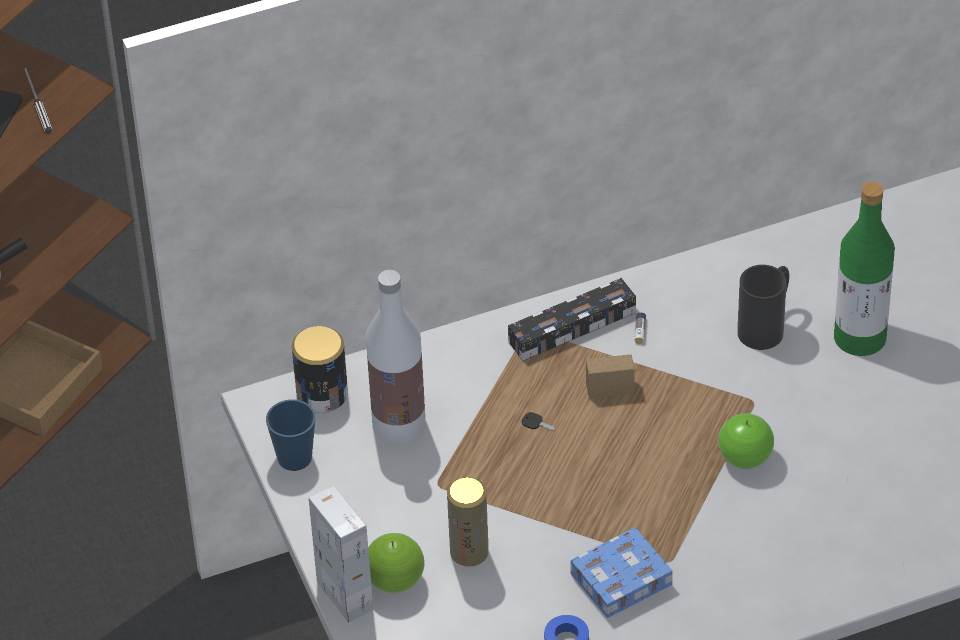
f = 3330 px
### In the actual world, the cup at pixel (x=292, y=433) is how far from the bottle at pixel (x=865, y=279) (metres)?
0.83 m

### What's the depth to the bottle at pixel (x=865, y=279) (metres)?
4.68 m

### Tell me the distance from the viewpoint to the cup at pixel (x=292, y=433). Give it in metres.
4.69 m

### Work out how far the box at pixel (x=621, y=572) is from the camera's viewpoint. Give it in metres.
4.50 m

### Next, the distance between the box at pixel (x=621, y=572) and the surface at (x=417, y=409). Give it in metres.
0.39 m

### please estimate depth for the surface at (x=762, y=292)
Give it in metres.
4.81 m

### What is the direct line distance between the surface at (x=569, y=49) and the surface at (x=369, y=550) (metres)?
0.89 m

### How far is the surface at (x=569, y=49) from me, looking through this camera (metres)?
4.94 m

